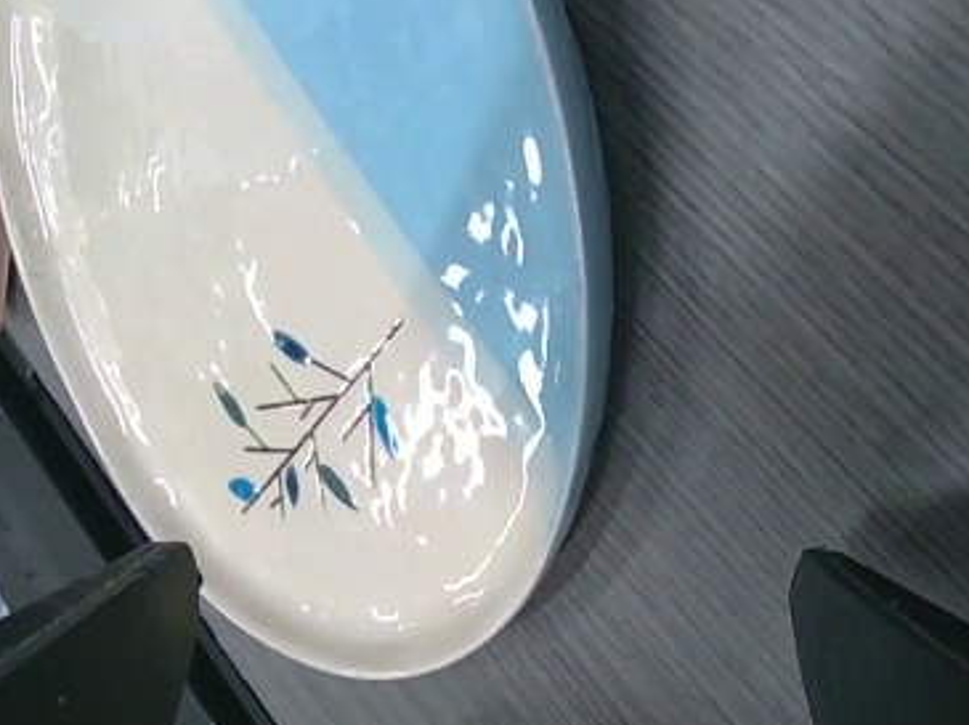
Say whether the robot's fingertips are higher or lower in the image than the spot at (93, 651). higher
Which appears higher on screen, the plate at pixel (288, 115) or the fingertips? the plate at pixel (288, 115)
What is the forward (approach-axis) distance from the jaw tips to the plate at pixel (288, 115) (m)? 0.094 m
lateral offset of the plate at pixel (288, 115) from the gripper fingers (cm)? 4.0 cm to the left
